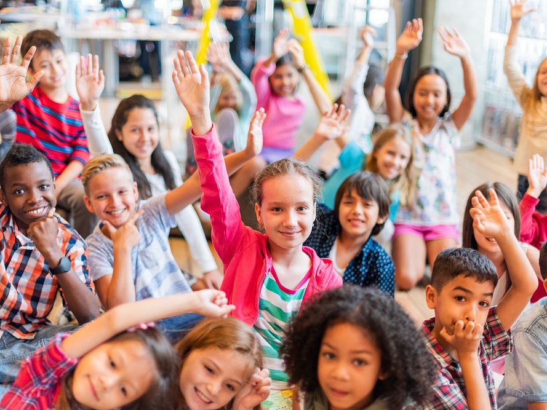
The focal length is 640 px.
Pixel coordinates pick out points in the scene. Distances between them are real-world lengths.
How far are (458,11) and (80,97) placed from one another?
4.14m

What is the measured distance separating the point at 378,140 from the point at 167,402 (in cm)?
186

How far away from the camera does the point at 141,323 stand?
1208 millimetres

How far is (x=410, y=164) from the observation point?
299 cm

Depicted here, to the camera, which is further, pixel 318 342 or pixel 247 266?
pixel 247 266

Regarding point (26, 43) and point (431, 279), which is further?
point (26, 43)

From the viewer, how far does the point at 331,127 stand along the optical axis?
2.26m

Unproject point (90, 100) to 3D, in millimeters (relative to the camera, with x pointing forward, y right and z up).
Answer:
(2386, -682, 390)

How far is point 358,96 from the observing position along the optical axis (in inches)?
141

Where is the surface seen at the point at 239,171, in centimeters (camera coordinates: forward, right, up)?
(288, -15, 15)

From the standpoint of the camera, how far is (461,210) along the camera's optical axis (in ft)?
13.3

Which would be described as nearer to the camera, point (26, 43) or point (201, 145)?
point (201, 145)

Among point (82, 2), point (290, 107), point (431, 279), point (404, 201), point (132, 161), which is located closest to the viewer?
point (431, 279)

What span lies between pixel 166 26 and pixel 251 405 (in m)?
4.76

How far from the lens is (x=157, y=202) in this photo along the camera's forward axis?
2.15m

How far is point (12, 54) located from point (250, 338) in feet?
3.51

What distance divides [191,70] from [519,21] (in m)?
1.93

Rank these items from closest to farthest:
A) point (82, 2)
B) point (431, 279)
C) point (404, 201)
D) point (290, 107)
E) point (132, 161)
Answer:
point (431, 279) < point (132, 161) < point (404, 201) < point (290, 107) < point (82, 2)

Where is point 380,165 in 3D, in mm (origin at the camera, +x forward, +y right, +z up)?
(2813, 468, 175)

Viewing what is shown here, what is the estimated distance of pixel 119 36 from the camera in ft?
16.8

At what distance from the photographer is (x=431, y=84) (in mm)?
2975

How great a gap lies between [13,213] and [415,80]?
6.51ft

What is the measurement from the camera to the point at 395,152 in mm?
2788
